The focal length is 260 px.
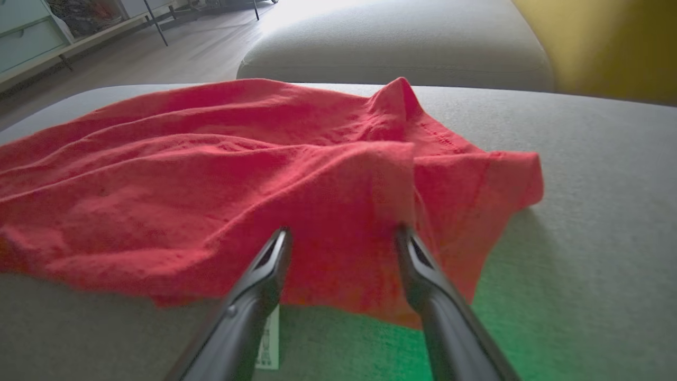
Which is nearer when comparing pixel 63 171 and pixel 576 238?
pixel 576 238

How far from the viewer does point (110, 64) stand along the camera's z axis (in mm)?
1694

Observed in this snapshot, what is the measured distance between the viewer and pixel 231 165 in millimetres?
137

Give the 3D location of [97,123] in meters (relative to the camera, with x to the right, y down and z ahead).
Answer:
(-0.172, -0.064, 0.180)

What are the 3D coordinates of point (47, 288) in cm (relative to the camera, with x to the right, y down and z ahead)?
(-16.9, 4.4, 14.3)

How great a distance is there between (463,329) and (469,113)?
0.665 feet

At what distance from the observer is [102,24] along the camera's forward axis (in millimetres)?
1818

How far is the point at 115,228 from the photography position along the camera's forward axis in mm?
126

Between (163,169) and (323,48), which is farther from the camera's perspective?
(323,48)

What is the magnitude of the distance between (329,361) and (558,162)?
183mm

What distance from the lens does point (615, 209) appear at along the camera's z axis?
0.451 feet

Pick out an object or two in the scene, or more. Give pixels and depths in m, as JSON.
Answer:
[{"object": "red cloth", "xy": [211, 169], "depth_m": 0.136}]

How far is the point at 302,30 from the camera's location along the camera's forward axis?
0.499 meters

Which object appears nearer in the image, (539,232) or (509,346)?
(509,346)

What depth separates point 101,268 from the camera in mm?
116

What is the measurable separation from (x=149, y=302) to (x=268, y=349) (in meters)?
0.071

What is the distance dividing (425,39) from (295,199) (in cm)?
44.9

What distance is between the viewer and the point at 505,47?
1.304 feet
